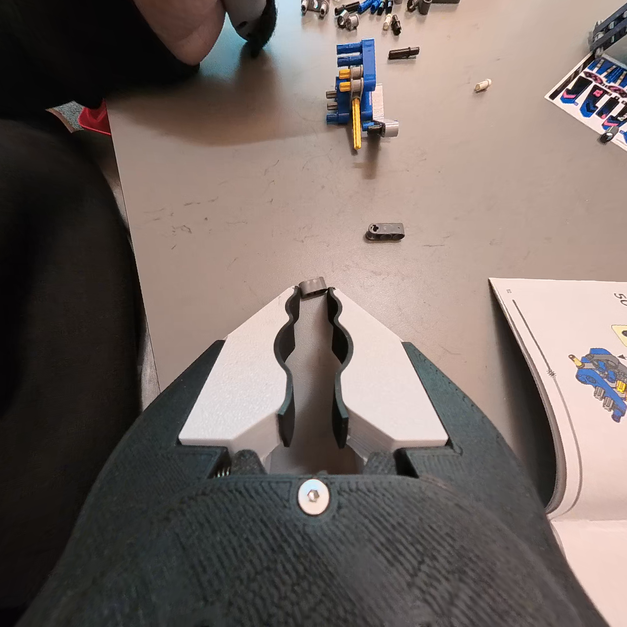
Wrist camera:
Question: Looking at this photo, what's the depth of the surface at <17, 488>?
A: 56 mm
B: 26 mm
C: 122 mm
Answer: C: 122 mm

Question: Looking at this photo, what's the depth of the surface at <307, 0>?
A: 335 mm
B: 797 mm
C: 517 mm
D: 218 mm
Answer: D: 218 mm

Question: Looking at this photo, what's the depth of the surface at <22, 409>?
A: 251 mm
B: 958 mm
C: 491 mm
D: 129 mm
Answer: D: 129 mm

